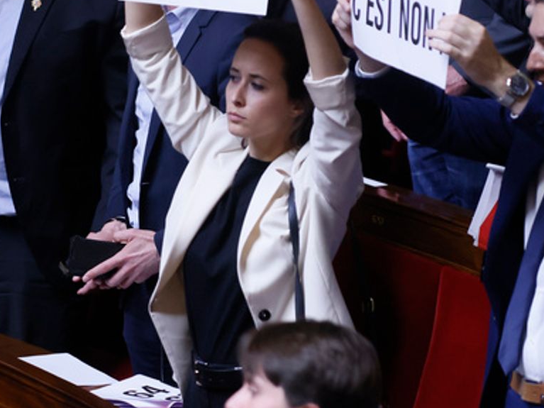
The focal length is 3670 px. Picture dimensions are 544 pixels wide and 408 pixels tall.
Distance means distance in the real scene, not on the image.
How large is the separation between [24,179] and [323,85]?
7.73 ft

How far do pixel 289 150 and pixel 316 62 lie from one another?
60 cm

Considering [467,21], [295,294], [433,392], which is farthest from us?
[433,392]

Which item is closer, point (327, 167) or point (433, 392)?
point (327, 167)

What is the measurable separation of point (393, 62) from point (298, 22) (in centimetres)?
175

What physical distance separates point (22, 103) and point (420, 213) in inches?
45.5

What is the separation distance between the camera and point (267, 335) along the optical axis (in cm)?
599

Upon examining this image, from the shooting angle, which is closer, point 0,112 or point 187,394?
point 187,394

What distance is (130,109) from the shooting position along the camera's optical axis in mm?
9781

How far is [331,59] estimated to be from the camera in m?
7.78

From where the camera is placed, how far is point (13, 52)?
10.00m

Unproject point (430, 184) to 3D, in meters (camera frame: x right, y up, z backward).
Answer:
(0.45, 0.06, -10.36)

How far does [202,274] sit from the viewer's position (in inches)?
326

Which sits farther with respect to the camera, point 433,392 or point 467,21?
point 433,392

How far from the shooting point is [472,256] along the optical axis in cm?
931

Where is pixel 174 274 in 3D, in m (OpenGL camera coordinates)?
(-0.22, -0.16, -8.40)

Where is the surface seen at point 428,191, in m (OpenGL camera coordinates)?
(0.44, 0.04, -10.37)

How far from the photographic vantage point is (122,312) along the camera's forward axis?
34.9 ft

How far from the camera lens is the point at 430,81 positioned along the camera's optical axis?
7.00m

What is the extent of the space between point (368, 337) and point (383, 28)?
192cm

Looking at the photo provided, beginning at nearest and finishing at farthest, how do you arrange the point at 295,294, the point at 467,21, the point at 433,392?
1. the point at 467,21
2. the point at 295,294
3. the point at 433,392

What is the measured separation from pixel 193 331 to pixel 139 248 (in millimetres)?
792

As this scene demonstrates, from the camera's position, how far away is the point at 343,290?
9.71 meters
